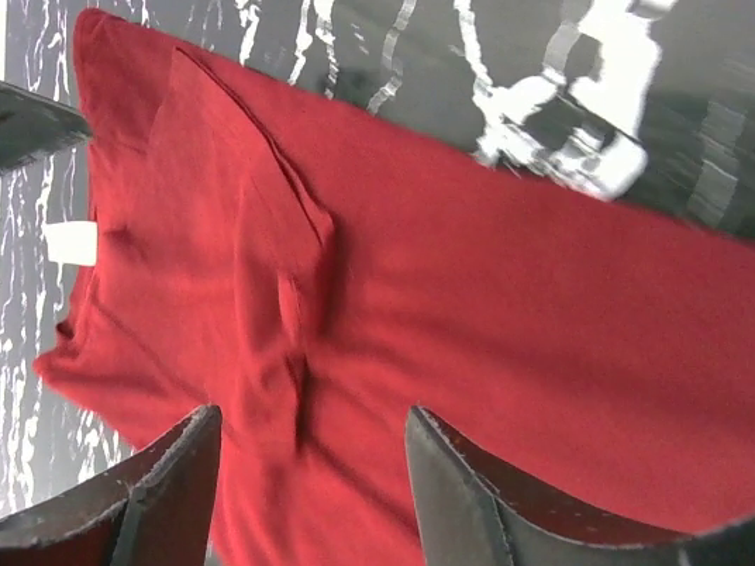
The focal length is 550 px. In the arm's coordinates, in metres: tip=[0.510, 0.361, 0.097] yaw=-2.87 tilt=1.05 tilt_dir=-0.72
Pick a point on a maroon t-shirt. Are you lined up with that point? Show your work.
Maroon t-shirt: at (314, 271)
Spot straight below the gripper: (463, 385)
Offset right in the picture ~ -0.067 m
Offset up in the picture ~ 0.046 m
Picture right, in the arm's axes = (cos(yaw), sin(yaw)) = (cos(-2.87), sin(-2.87)) = (-0.963, -0.268)
Picture up, in the arm's axes = (-sin(yaw), cos(yaw)) = (0.268, -0.963)
Move = offset right * picture right + offset up * picture up = -0.067 * (-0.963, -0.268) + 0.046 * (0.268, -0.963) = (0.077, -0.026) m
Target = tip + move = (0.510, 0.361) + (0.077, -0.026) = (0.587, 0.335) m
Distance to move = sqrt(0.077**2 + (-0.026)**2) = 0.081 m
Lined up (within 0.02 m)? 0.081 >= 0.02, so no
